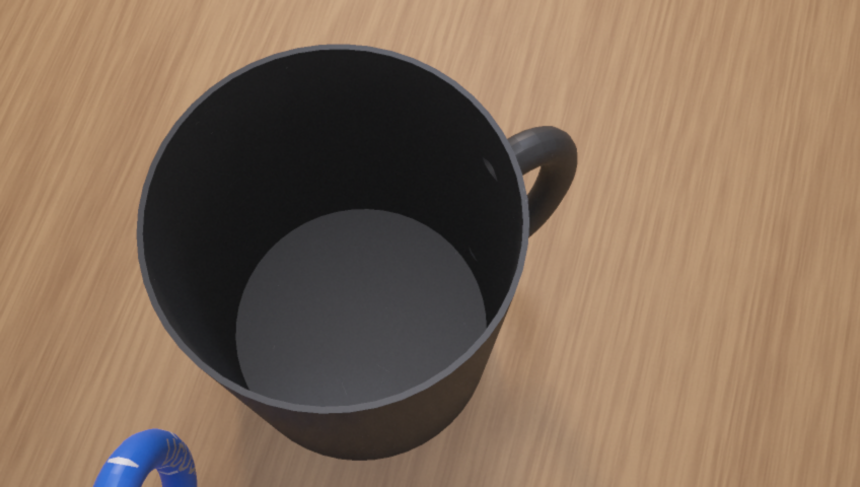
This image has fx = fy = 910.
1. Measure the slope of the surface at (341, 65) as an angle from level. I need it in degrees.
90
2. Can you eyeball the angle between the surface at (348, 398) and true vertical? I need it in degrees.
90
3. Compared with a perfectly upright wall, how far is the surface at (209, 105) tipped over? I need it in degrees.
0
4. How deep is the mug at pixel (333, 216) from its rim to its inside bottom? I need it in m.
0.107
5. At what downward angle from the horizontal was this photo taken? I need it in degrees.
72
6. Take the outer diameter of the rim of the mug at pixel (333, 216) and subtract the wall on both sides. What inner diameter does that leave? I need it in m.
0.084
